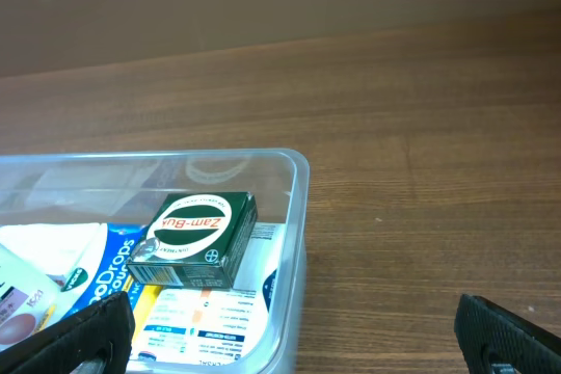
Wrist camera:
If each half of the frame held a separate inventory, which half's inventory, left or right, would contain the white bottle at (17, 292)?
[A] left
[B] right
[A]
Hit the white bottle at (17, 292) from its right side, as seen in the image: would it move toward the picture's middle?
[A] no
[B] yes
[A]
